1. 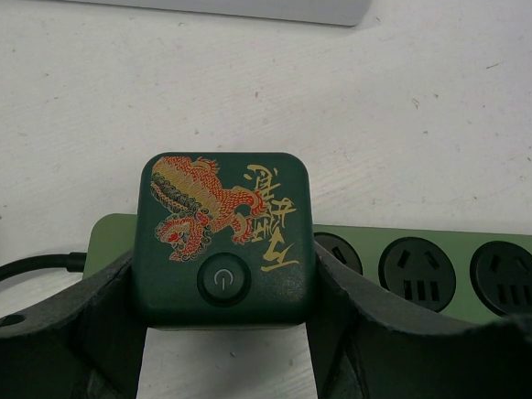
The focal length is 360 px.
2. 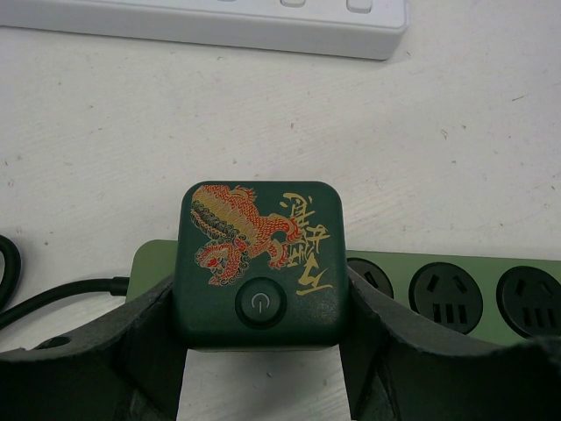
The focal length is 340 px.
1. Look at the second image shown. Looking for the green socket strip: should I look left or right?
right
